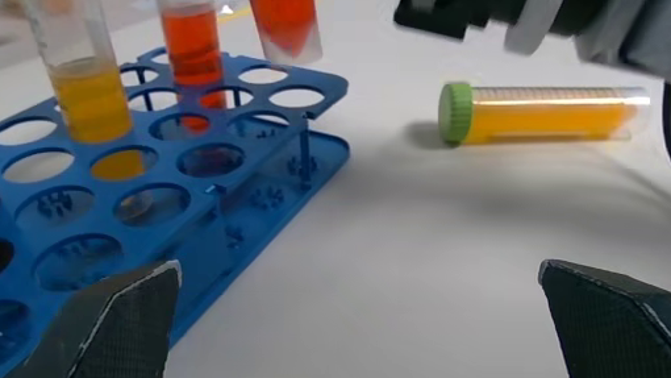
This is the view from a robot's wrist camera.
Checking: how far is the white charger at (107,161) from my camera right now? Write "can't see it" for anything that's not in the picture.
can't see it
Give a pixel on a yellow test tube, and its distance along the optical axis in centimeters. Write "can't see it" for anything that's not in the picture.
(544,113), 30.0 cm
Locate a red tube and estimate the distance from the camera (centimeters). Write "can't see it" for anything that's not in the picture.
(188,34), 27.4 cm
